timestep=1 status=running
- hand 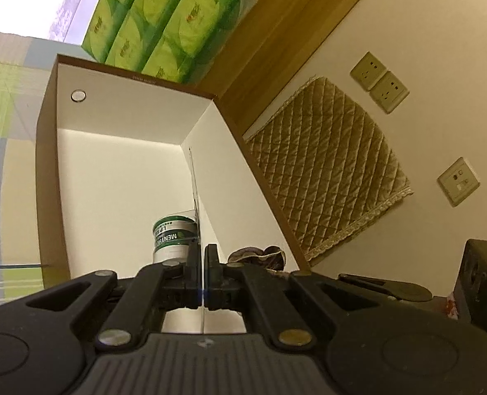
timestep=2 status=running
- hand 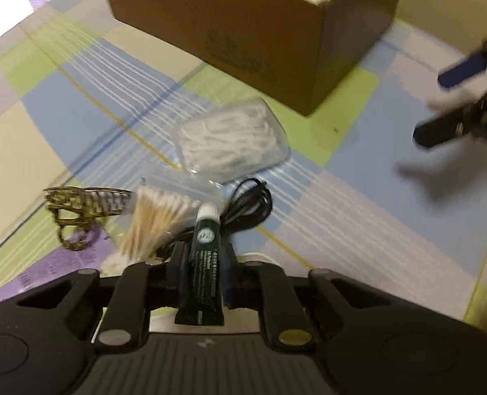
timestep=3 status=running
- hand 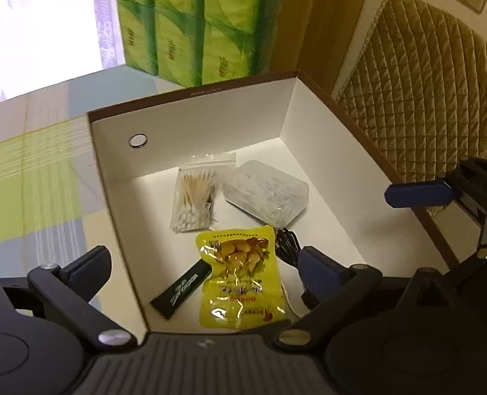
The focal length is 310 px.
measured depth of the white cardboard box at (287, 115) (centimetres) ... 38.7
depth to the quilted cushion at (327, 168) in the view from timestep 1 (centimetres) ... 77.6
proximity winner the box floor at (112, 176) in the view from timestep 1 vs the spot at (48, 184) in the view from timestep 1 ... spot at (48, 184) in the view from timestep 1
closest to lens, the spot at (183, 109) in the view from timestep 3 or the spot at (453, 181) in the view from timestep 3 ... spot at (453, 181) in the view from timestep 3
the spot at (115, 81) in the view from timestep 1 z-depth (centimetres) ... 34.0
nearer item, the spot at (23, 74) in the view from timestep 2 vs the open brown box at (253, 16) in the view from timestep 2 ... open brown box at (253, 16) in the view from timestep 2
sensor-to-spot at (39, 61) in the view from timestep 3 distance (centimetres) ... 103.3
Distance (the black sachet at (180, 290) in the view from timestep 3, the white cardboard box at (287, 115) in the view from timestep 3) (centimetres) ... 25.2
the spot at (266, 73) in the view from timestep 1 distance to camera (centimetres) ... 84.1
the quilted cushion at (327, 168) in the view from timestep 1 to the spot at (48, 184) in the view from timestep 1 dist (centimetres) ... 67.7
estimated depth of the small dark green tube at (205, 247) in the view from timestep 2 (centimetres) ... 14.5
